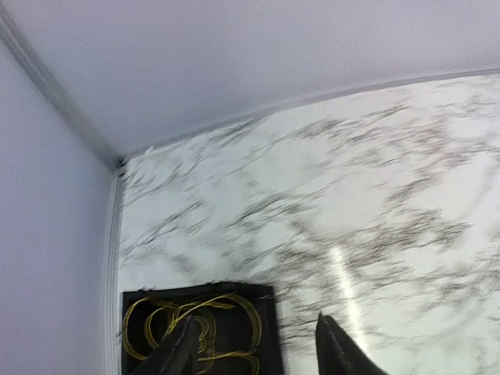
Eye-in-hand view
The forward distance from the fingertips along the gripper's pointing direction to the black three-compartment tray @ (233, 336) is 13 cm.
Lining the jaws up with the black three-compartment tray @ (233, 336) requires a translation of 3 cm left and 20 cm down.
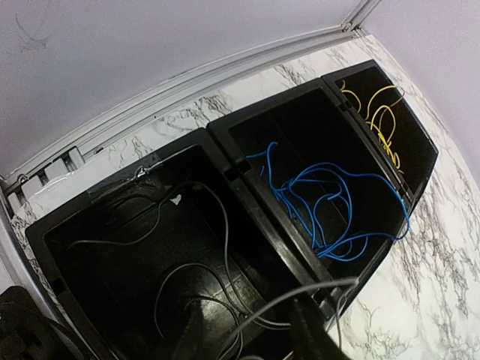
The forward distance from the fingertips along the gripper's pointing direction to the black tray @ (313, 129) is 16 cm.
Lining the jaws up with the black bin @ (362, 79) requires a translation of 13 cm right and 9 cm up.
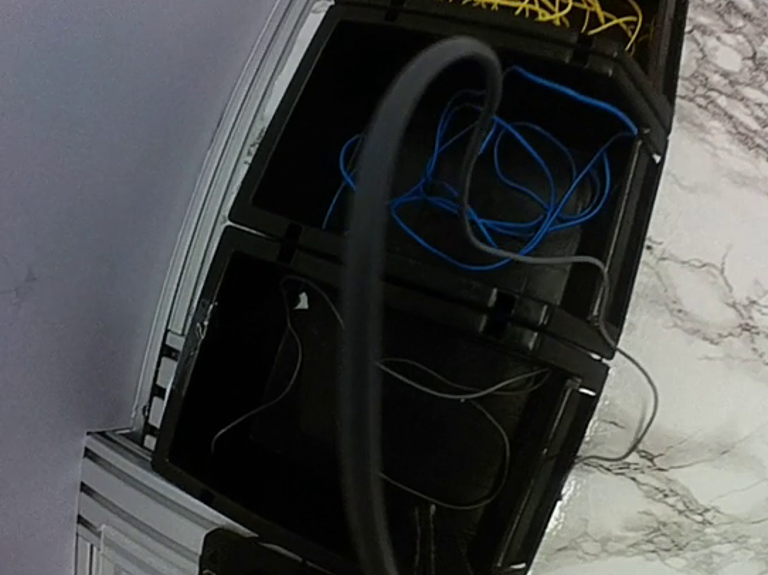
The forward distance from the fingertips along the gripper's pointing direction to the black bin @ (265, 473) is 10 cm.
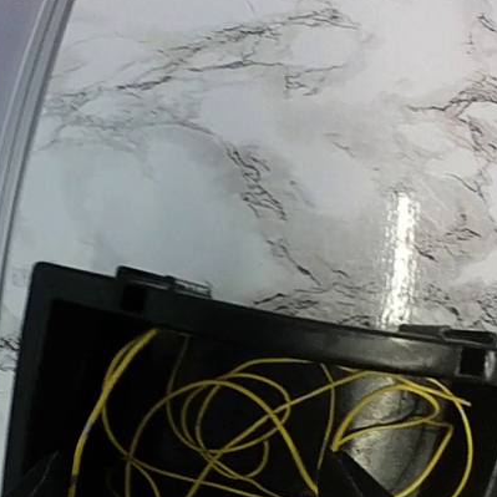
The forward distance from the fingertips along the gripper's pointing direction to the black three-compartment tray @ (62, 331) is 4 cm.
